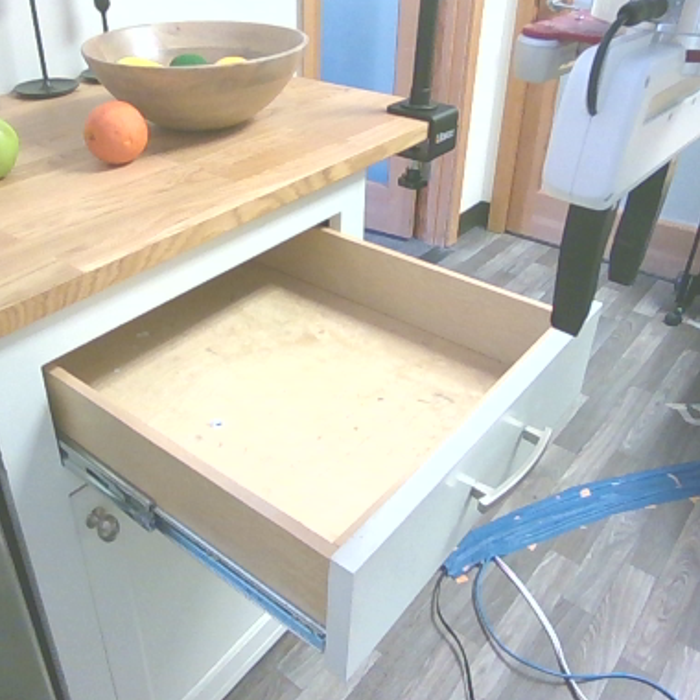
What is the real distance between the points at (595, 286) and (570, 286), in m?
0.014
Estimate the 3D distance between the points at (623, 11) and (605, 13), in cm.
6.0
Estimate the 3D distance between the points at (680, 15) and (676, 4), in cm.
0.6
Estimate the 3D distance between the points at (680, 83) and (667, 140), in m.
0.031
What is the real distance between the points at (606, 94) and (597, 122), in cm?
1.3
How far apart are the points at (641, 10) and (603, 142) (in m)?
0.064
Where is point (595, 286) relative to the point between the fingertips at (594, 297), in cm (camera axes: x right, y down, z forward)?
-2.1, -0.8, -5.1
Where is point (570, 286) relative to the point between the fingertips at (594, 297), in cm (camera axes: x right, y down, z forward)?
-3.5, -0.8, -4.6
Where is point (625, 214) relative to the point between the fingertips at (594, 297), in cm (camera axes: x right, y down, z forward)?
2.5, -5.6, 0.8
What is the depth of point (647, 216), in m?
0.476
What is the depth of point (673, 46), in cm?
35.3
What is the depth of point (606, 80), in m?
0.338
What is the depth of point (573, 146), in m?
0.354
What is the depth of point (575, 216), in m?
0.405
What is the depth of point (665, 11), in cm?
35.7
